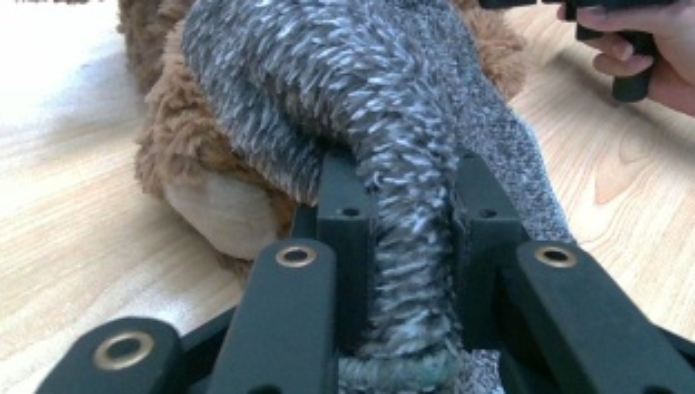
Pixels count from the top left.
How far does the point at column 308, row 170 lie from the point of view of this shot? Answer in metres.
0.111 m
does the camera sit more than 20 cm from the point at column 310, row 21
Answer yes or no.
no
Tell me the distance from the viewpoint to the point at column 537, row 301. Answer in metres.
0.066 m
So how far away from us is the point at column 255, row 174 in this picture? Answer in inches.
6.8 in
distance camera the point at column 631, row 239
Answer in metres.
0.280 m
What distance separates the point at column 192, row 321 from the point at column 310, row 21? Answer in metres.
0.139 m
